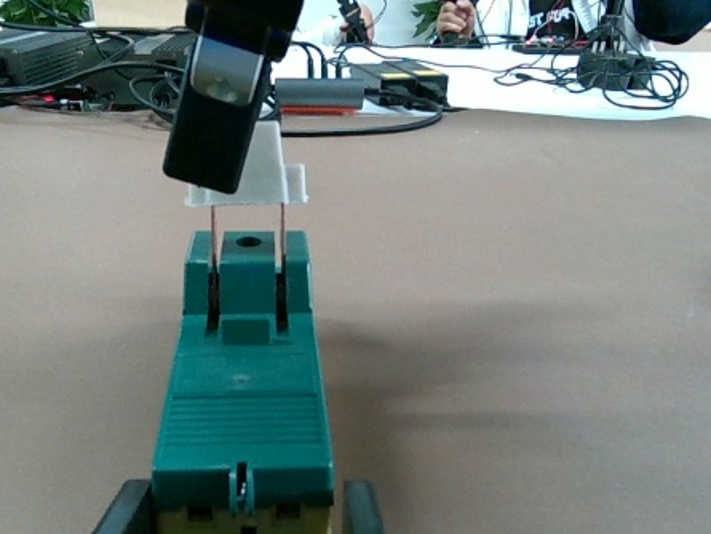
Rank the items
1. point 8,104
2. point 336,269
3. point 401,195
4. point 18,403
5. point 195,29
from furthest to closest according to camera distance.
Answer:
point 8,104 > point 401,195 > point 336,269 > point 18,403 > point 195,29

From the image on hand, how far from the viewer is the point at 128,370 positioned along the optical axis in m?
0.221

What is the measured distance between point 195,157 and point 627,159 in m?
0.439

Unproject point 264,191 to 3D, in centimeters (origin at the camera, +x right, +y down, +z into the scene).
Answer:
(-3.0, -2.5, 20.2)

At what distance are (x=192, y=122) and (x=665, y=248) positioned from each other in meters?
0.281

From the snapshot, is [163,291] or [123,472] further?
[163,291]

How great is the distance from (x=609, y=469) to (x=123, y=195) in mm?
322

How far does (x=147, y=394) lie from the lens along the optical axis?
0.209 m

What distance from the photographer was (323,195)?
410 millimetres

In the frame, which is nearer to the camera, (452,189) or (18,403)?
(18,403)

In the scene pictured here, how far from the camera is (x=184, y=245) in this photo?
0.327m

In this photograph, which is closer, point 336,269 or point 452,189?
point 336,269

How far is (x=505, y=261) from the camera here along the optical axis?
32.8cm

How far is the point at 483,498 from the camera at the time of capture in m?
0.175

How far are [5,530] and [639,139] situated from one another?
582 mm

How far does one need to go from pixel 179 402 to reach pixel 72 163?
0.357 meters

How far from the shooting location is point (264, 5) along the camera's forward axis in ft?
0.527

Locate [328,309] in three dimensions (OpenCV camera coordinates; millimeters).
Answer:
(-12, 19, 272)

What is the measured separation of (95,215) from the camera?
361 mm

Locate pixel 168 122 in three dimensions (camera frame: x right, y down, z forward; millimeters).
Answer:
(-177, -136, 580)

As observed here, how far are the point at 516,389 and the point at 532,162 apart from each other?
318 mm

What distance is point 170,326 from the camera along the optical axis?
0.251 meters

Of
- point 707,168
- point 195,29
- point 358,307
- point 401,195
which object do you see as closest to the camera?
point 195,29
